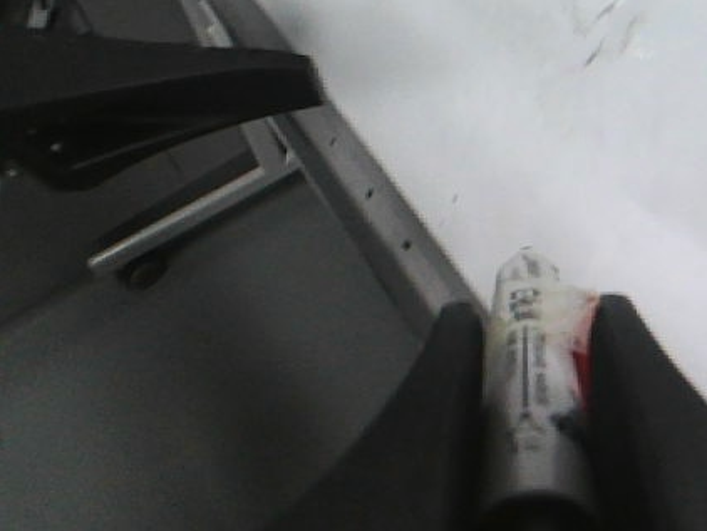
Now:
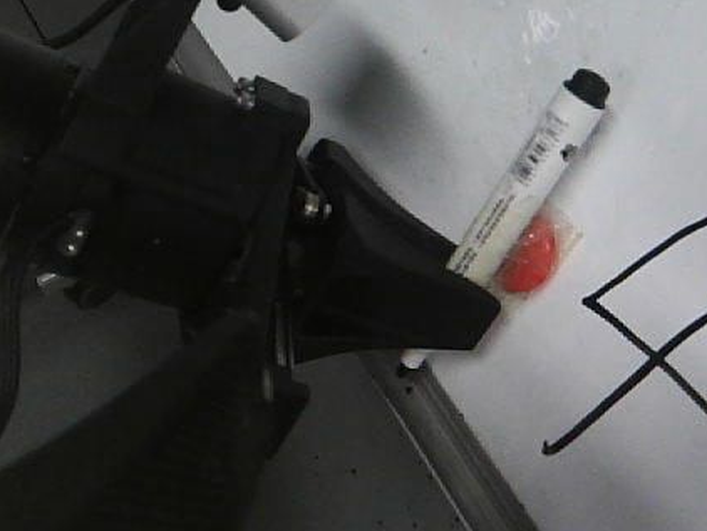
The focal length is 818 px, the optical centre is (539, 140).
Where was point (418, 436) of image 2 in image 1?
hidden
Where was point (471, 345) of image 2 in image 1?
moved
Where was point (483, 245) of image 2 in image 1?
moved
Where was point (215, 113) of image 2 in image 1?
moved
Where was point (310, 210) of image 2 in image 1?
moved
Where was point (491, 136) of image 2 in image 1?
[526, 37]
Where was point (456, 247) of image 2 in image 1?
moved
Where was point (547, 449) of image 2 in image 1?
hidden
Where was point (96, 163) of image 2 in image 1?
moved
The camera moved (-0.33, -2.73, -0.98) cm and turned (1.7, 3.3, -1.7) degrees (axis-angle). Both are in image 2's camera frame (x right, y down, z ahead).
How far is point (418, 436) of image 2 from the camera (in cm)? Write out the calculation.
In image 1: hidden, so can't triangulate
Depth ≈ 30.2 cm
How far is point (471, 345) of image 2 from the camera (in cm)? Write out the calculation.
In image 1: it moved, so can't triangulate
Depth ≈ 27.5 cm
